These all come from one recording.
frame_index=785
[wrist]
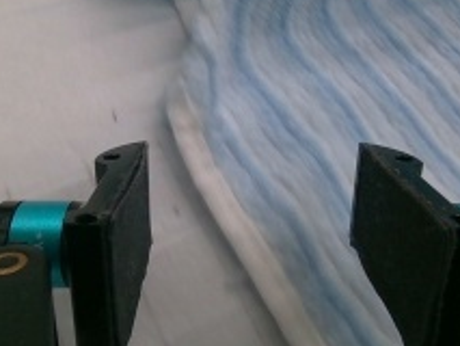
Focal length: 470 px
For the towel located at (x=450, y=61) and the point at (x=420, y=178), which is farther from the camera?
The towel located at (x=450, y=61).
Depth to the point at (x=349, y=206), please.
About 13.1 cm.
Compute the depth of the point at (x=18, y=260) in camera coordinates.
About 6.7 cm.
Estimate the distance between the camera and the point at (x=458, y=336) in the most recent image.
About 7.5 cm.
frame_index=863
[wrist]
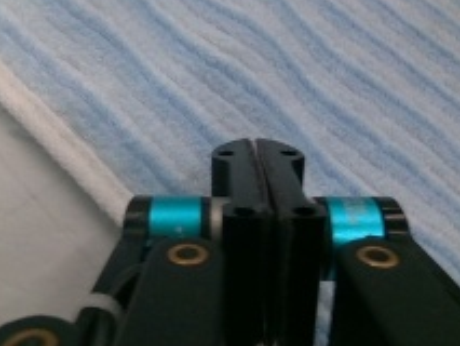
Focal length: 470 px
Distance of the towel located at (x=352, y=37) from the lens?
About 16.0 cm.
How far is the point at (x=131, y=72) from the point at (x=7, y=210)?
About 5.1 cm.
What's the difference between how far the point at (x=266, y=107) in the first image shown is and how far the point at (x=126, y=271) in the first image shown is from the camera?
About 6.3 cm.
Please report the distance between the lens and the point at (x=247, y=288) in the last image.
About 7.8 cm.
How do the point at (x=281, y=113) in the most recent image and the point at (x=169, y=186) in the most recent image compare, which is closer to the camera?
The point at (x=169, y=186) in the most recent image.
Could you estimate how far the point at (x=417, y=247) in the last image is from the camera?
About 7.8 cm.
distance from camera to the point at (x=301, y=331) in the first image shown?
About 11.2 cm.
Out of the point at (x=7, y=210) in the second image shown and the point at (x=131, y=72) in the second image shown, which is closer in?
The point at (x=7, y=210) in the second image shown.
